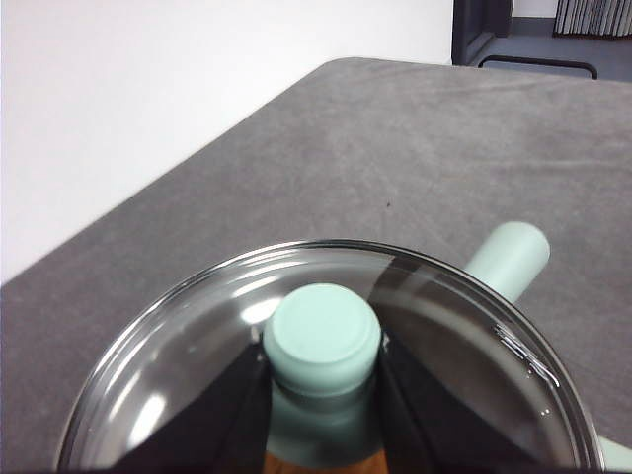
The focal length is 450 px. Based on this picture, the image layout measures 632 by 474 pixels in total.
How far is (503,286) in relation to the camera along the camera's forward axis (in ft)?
0.727

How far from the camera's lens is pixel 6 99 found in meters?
0.409

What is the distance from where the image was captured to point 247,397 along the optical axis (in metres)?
0.087

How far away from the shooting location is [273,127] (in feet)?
2.089

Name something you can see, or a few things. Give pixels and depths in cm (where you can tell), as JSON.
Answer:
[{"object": "potato", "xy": [338, 469]}, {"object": "green knob", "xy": [323, 341], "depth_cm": 10.7}]

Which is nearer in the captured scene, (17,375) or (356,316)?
(356,316)

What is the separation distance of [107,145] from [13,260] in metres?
0.152

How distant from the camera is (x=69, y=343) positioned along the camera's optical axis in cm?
37.7

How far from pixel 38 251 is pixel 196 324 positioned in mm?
387

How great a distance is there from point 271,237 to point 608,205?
32.5 cm

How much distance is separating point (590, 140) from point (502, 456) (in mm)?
543

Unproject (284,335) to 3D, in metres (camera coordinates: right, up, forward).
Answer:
(-0.009, -0.024, 0.108)

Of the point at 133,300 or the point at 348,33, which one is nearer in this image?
the point at 133,300

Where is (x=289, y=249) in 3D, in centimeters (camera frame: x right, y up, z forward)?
(-1.5, -0.5, 19.4)

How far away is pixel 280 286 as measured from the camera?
0.625 feet

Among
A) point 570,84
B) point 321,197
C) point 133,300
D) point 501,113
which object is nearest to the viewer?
point 133,300

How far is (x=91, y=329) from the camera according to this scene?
0.385 m

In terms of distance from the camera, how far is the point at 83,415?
0.142m
